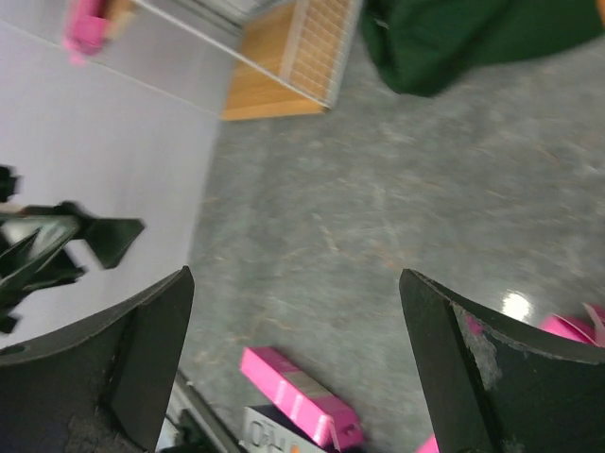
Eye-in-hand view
Give the straight-line distance between the hot pink toothpaste box seen at (316, 411) and the tool tip. I need it in m.
=> 0.268 meters
